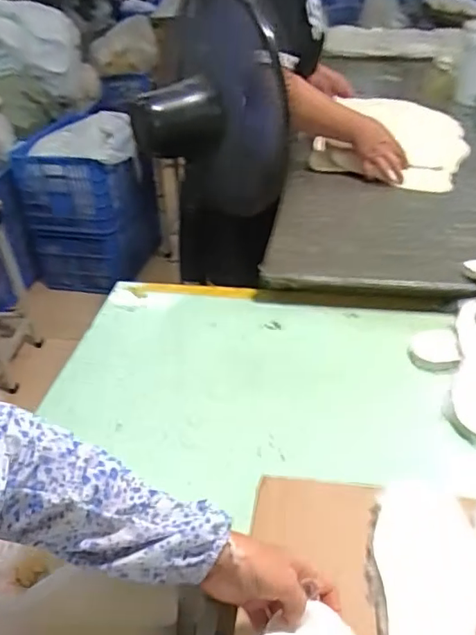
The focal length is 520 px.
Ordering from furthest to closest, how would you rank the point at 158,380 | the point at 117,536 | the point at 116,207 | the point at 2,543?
the point at 116,207, the point at 2,543, the point at 158,380, the point at 117,536

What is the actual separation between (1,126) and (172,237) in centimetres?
79.1

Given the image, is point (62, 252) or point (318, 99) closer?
point (318, 99)

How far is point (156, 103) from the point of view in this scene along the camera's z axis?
3.166 feet

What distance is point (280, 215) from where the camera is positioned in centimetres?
110.4

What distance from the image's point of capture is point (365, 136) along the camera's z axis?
127.5cm

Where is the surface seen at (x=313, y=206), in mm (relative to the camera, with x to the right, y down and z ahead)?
(156, -228, 1159)

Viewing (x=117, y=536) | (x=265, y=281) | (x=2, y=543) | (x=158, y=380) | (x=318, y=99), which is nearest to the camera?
(x=117, y=536)

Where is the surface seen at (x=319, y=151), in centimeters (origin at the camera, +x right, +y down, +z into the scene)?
(18.9, -38.2, 131.3)

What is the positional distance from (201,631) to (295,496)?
68.7 cm

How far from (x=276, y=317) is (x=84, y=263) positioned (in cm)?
154.9

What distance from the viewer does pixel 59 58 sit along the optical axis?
2.427 m

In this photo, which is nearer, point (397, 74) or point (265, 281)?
point (265, 281)

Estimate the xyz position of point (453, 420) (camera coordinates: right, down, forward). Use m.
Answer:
(0.268, 0.130, 0.656)

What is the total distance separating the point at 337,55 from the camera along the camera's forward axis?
236.7 centimetres

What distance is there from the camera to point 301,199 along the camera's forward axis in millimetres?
1189

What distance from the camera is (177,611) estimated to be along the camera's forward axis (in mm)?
1072

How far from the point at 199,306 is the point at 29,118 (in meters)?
1.830

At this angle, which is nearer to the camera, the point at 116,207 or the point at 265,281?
the point at 265,281

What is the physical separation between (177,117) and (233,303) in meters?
0.354

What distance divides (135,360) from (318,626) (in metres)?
0.490

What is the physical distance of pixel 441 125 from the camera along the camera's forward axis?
54.18 inches

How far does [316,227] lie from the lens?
42.73 inches
